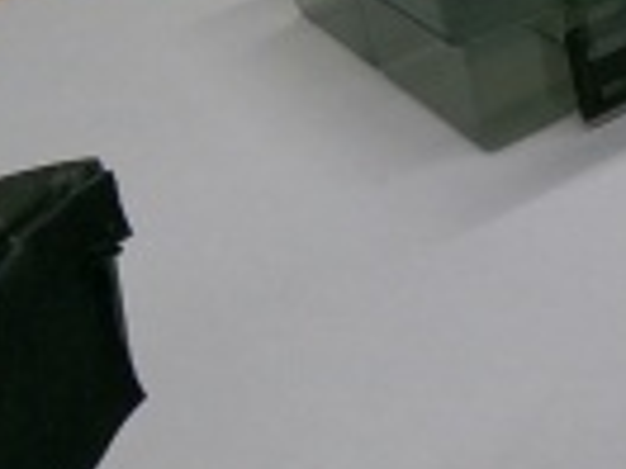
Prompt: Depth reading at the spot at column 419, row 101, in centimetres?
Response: 29.0 cm.

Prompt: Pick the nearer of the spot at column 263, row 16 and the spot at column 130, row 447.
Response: The spot at column 130, row 447.

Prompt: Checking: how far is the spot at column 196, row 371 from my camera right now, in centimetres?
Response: 22.4 cm.

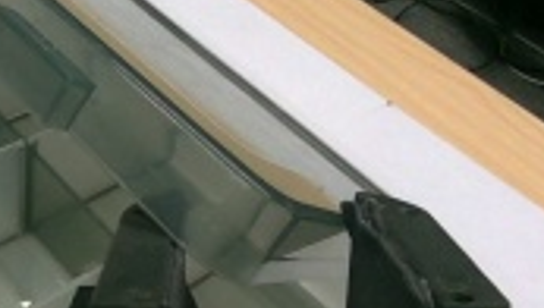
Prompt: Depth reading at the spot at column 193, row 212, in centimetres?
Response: 9.2 cm.

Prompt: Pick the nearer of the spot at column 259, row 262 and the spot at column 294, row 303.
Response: The spot at column 259, row 262.

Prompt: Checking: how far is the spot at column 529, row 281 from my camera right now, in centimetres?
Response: 26.4 cm.

